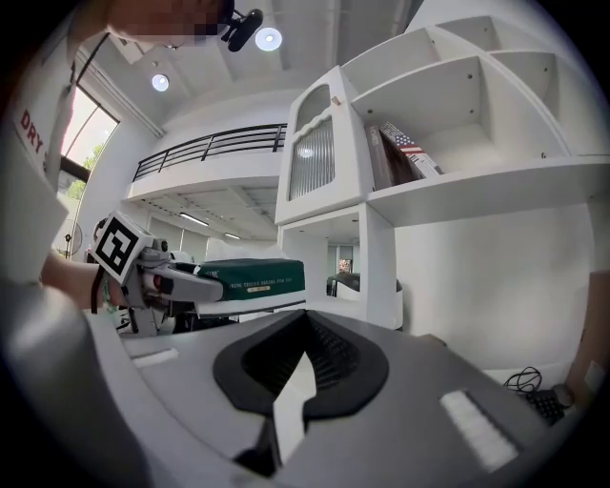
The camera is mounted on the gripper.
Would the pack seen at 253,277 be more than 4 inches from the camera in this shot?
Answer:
yep
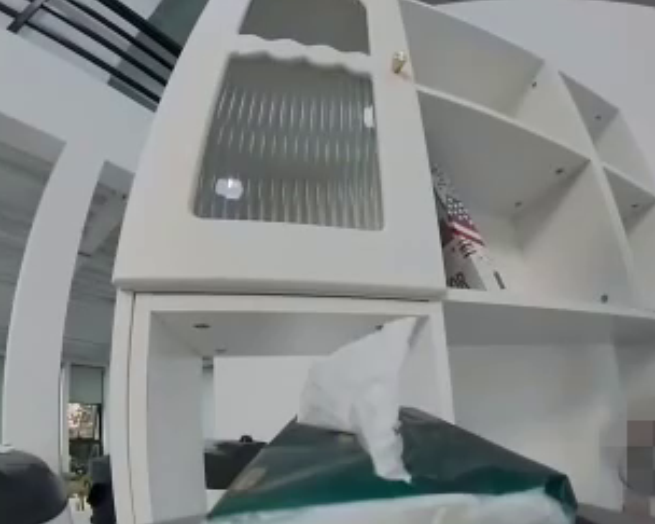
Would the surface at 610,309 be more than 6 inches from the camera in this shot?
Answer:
yep
